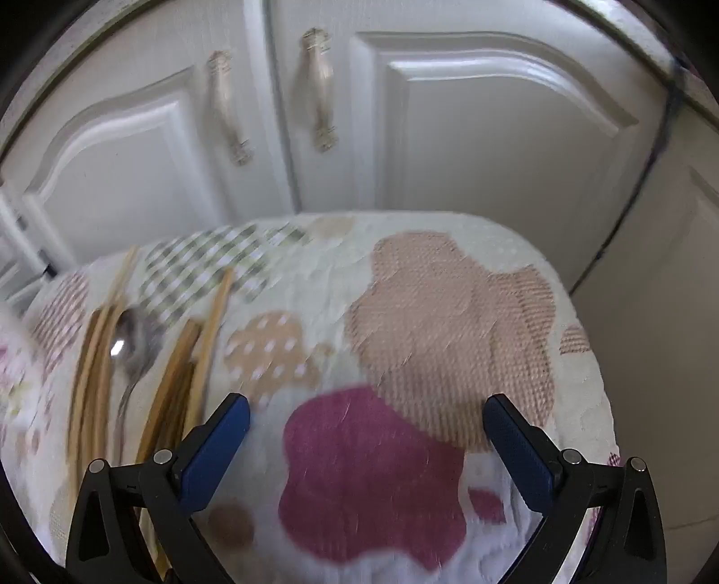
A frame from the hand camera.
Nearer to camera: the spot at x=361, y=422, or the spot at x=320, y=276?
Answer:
spot at x=361, y=422
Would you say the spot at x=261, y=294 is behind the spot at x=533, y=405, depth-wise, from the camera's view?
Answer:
Yes.
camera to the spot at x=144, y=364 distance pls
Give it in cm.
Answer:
11.7
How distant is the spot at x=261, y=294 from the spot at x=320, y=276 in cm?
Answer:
3.4
